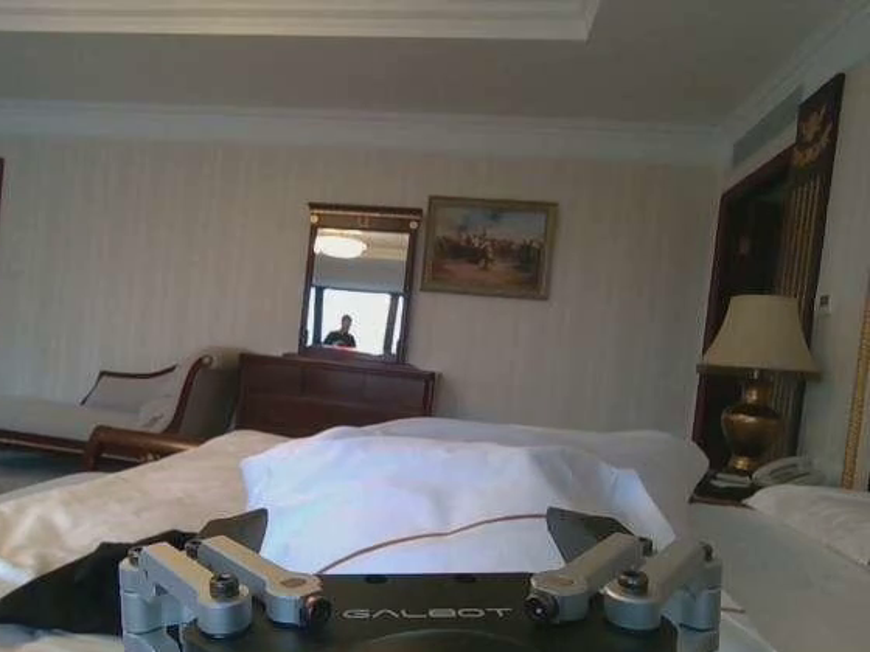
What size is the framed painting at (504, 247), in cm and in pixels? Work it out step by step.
Actual span ≈ 77.0 cm
Endpoints: (426, 241), (551, 251)
Apparent span = sqrt((551 - 426)^2 + (251 - 241)^2) = 125 px
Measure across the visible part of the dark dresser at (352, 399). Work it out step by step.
Actual span ≈ 113.4 cm
Endpoints: (239, 391), (433, 406)
Apparent span = sqrt((433 - 239)^2 + (406 - 391)^2) = 195 px
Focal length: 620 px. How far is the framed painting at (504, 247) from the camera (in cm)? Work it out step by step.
Depth = focal length * actual span / apparent span = 620 * 77.0 / 125 = 381.9 cm
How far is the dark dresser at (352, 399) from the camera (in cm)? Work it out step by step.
Depth = focal length * actual span / apparent span = 620 * 113.4 / 195 = 360.6 cm
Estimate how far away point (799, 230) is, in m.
2.605
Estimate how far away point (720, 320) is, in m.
3.479
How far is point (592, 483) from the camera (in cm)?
62.2
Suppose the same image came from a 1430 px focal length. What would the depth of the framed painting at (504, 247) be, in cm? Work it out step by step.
Depth = focal length * actual span / apparent span = 1430 * 77.0 / 125 = 880.9 cm
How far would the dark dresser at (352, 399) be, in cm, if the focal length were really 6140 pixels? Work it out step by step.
Depth = focal length * actual span / apparent span = 6140 * 113.4 / 195 = 3570.6 cm
